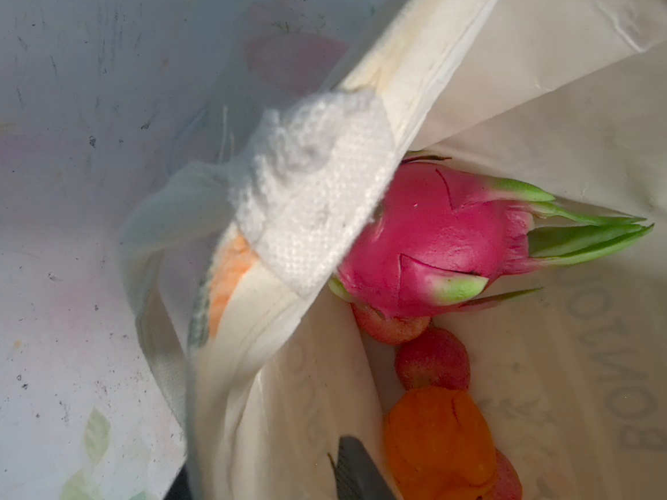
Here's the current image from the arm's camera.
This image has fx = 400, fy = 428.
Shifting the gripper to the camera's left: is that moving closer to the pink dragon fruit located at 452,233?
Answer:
No.
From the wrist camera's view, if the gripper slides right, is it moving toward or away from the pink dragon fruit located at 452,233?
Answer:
Toward.
